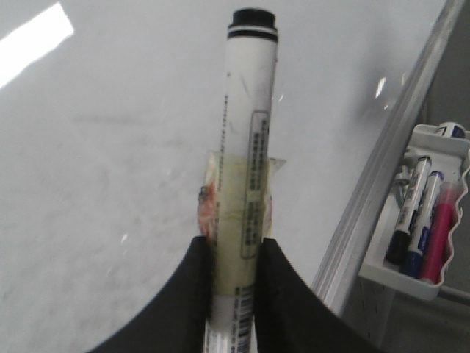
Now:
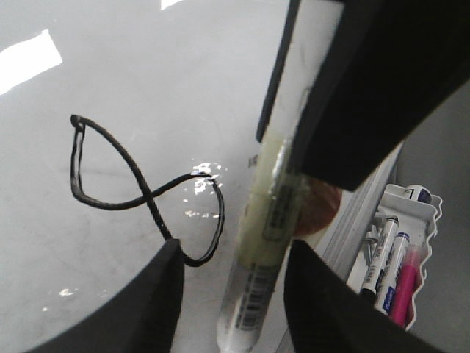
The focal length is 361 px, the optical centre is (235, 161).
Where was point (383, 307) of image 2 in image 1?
[418, 247]
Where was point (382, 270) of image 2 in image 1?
[415, 210]
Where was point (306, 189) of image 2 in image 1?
moved
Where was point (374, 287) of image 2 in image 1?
[407, 228]
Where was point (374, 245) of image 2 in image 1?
[406, 186]
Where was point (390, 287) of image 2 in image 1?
[424, 227]
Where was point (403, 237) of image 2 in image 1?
[437, 175]
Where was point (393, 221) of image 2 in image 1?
[425, 161]
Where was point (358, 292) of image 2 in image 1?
[390, 234]
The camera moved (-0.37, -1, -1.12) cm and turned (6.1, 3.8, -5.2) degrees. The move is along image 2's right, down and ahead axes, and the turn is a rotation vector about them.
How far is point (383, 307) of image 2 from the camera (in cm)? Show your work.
Match in image 1: (418, 247)
Lens distortion: small
With the camera's turn undone = (418, 247) rotated by (-6.1, -3.8, 5.2) degrees = (384, 301)
Shift in y = 301 - 307 = -6 px, too small to triangulate
Depth by eye ≈ 37.4 cm
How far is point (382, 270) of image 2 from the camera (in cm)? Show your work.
Match in image 1: (415, 210)
Lens distortion: small
With the camera's turn undone = (415, 210) rotated by (-6.1, -3.8, 5.2) degrees = (383, 263)
Shift in y = 263 - 270 = -7 px, too small to triangulate
Depth by eye ≈ 40.9 cm
